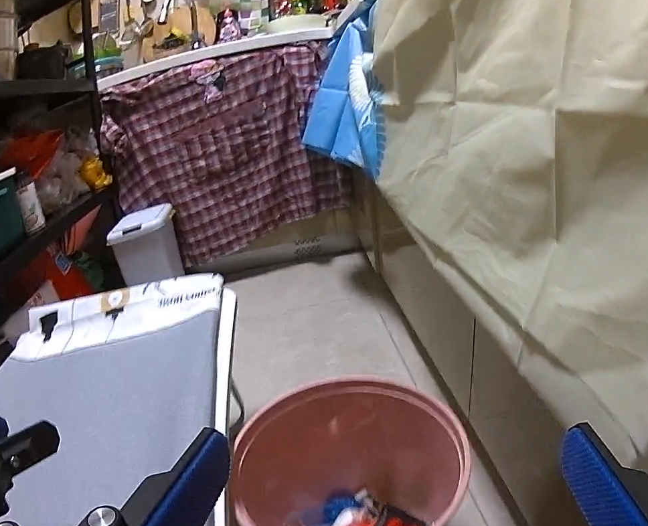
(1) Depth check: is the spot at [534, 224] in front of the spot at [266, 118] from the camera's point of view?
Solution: yes
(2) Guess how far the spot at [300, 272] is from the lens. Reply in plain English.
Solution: The spot at [300, 272] sits about 57.4 inches away.
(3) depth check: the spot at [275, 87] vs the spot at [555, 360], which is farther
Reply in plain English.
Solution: My answer is the spot at [275, 87].
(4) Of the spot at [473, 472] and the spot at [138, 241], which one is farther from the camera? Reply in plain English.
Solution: The spot at [138, 241].
